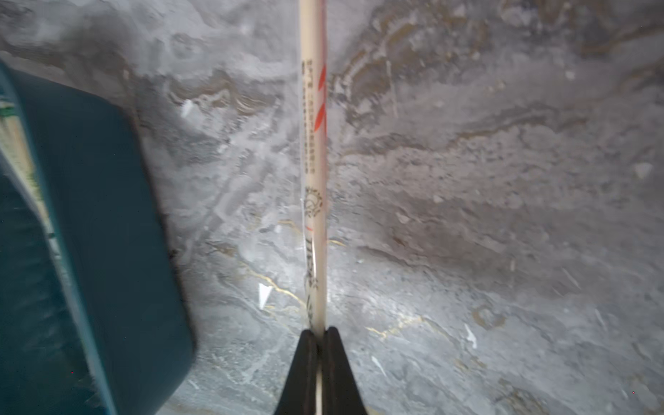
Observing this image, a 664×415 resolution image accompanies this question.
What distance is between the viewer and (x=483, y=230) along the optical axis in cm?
12.4

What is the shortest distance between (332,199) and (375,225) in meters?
0.029

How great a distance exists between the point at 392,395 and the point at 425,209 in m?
0.110

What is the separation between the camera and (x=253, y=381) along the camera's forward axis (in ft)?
0.592

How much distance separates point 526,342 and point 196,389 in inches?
9.44

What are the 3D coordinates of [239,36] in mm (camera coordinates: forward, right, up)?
(146, -58, 99)

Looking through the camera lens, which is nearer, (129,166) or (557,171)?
(557,171)

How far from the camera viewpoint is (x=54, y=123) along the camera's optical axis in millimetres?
130

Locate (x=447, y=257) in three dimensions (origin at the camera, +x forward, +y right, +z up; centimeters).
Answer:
(13.0, 6.1, -2.4)

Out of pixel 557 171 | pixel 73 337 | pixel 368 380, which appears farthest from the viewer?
pixel 73 337

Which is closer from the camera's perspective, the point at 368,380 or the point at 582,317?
the point at 582,317

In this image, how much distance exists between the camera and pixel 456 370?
13.7cm

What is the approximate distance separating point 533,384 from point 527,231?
7.5 cm

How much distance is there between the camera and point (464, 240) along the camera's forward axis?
12.7 centimetres

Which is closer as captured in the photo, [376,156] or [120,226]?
[376,156]

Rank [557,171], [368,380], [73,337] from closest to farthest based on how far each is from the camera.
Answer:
[557,171]
[368,380]
[73,337]

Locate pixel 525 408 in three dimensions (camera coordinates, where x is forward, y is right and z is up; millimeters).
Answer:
(131, 101, -98)

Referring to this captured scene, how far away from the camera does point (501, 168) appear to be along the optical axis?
0.389 ft

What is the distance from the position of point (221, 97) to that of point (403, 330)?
6.99 inches

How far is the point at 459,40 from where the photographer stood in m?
0.117

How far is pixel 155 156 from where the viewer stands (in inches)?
7.00

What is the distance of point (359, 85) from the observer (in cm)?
13.1
